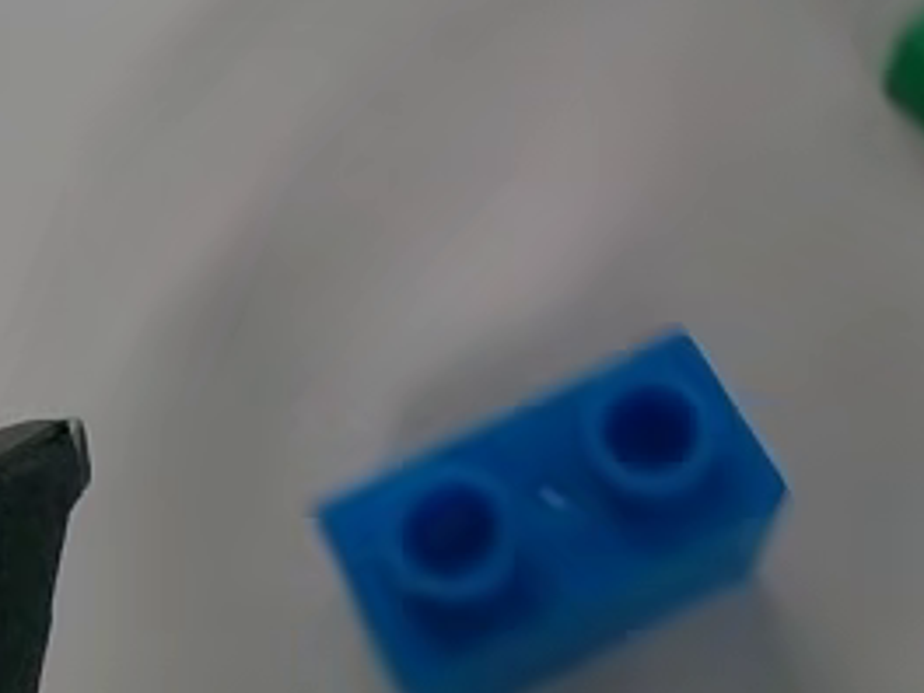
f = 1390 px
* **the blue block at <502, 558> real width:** 2.2 centimetres
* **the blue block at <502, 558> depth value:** 11.2 centimetres
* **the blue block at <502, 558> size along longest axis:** 3.6 centimetres
